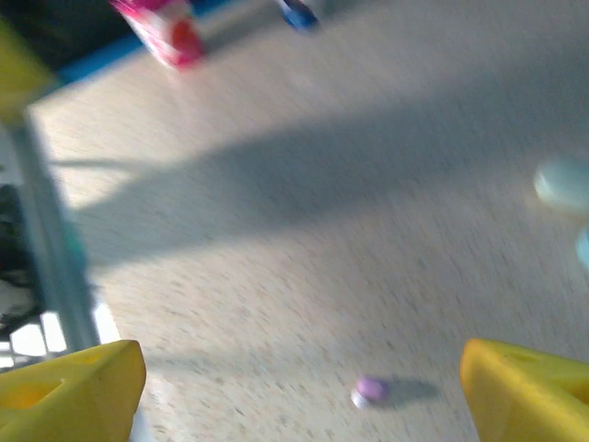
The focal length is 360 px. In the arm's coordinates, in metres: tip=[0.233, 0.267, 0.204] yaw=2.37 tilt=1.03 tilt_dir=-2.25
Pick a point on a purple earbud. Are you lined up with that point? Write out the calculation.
Purple earbud: pixel (370, 389)
Going straight down, the gripper lands at: (340, 416)
Offset right in the image: about 0.024 m
Offset up in the image: about 0.017 m
Image right, in the arm's axes = (cos(yaw), sin(yaw)) = (cos(2.37), sin(2.37)) = (-0.717, 0.697)
Image up, in the arm's axes = (-sin(yaw), cos(yaw)) = (-0.697, -0.717)
Move = offset right * image right + offset up * image up = 0.024 * (-0.717, 0.697) + 0.017 * (-0.697, -0.717) = (-0.029, 0.005) m
New position = tip + move = (0.233, 0.267) + (-0.029, 0.005) = (0.204, 0.272) m
Distance to move = sqrt((-0.029)^2 + 0.005^2) = 0.029 m
Lined up (within 0.02 m)? 0.029 >= 0.02, so no
